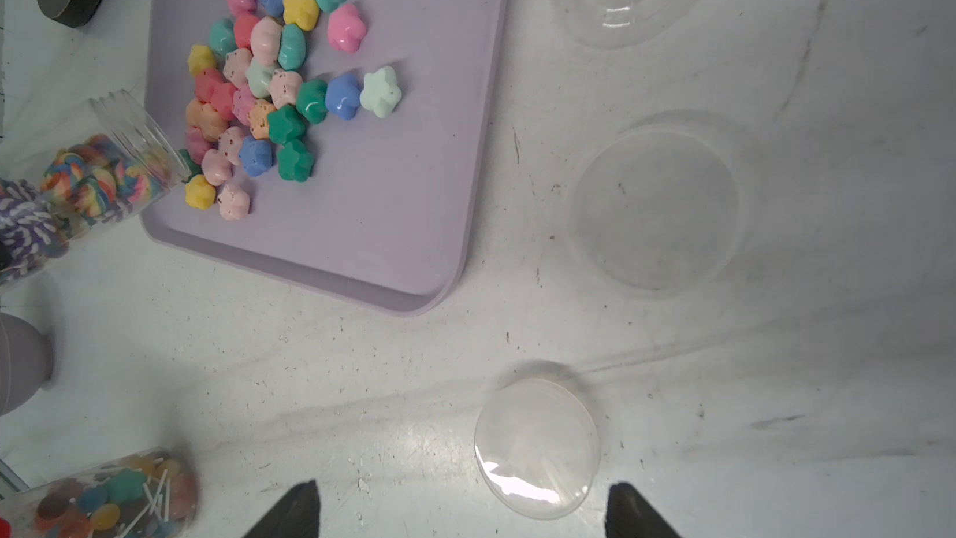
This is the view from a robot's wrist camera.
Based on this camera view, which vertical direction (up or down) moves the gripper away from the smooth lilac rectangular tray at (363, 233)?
down

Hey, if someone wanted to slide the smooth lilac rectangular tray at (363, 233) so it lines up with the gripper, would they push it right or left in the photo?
right

